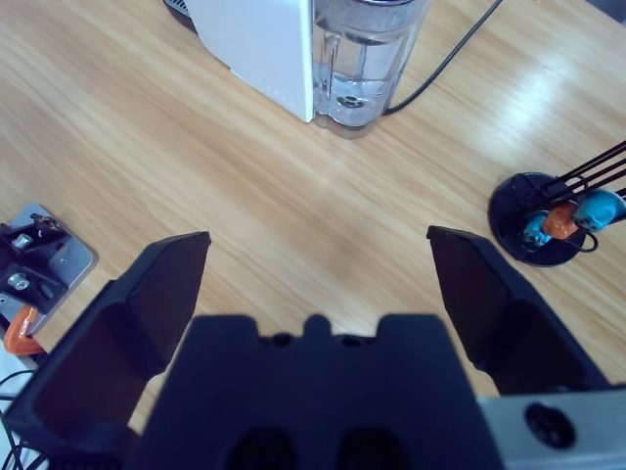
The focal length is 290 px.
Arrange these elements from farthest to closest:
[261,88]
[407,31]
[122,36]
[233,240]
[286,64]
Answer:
[122,36]
[261,88]
[233,240]
[286,64]
[407,31]

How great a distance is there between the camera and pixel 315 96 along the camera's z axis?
1.028 feet

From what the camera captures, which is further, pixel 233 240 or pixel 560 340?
pixel 233 240

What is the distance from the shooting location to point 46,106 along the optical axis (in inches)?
14.05

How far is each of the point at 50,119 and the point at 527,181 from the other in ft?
1.912

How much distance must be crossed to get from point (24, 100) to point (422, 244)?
1.748 feet

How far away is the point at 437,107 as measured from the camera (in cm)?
36.2

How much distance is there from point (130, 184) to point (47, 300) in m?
0.149

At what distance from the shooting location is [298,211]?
0.334m

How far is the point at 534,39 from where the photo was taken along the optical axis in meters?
0.383

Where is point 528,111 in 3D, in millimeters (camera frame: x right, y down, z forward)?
(262, -173, 362)

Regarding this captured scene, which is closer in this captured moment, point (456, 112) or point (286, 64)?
point (286, 64)

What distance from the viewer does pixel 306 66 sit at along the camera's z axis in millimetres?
269

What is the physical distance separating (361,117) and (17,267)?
1.243 feet

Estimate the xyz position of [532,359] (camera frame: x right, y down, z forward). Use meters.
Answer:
(0.052, 0.027, 0.070)

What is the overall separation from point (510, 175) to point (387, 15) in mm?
245

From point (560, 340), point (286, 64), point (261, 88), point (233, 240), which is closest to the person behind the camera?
point (560, 340)

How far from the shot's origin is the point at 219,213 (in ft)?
1.090

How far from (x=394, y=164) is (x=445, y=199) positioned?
7.2 centimetres

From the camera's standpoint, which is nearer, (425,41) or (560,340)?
(560,340)

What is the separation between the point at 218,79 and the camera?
0.366 metres

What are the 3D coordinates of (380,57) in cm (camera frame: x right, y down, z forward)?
(5.0, -15.7, 23.8)

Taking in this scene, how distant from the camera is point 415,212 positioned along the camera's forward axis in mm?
336
